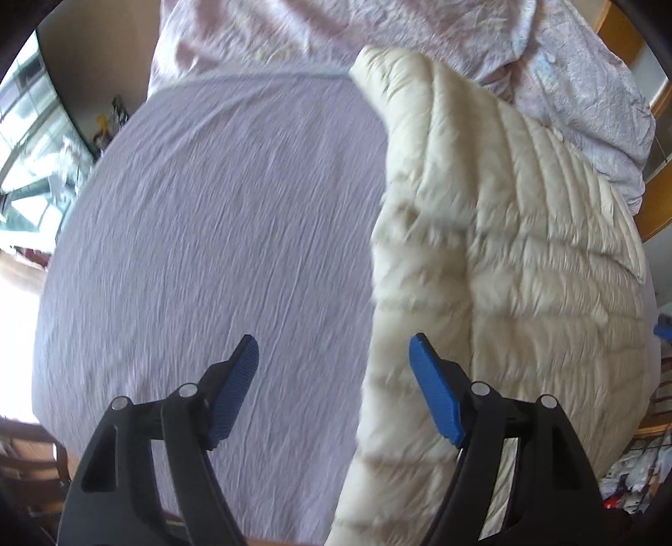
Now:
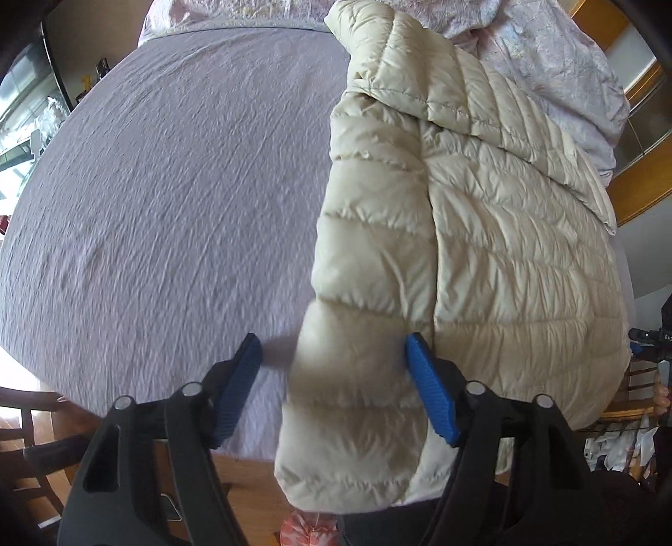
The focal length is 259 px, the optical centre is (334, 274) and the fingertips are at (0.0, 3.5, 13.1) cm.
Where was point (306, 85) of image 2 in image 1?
[338, 172]
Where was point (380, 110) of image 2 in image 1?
[426, 228]
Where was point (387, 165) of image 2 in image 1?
[432, 313]
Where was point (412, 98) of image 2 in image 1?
[461, 207]
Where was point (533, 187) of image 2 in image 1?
[572, 279]
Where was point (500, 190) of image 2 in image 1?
[540, 303]
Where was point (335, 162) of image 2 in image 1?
[378, 311]
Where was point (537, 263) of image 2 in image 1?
[564, 370]
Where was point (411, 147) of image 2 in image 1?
[457, 269]
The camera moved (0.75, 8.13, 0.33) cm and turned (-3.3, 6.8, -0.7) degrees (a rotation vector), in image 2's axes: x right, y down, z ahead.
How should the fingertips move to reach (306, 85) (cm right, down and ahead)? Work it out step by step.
Match in image 1: (338, 172)
Lens distortion: too large to triangulate
Depth by eye ~ 19.5 cm
Right of the camera ~ -2.7 cm
Down from the camera ~ -17.9 cm
From the fingertips = (right, down, depth) - fingertips = (-2.7, -17.9, 19.5) - (0.0, 3.5, 13.1) = (-2.7, -21.4, 6.4) cm
Between the fingers? no
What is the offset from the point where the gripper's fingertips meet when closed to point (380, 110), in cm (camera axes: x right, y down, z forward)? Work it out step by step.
Match in image 1: (426, 228)
Lens distortion: too large to triangulate
Depth by eye ~ 16.0 cm
Right of the camera ~ 3.4 cm
Down from the camera ~ -12.0 cm
From the fingertips = (right, down, depth) - fingertips = (3.4, -12.0, 16.0) - (0.0, 3.5, 13.1) = (3.4, -15.5, 2.9) cm
Between the fingers? no
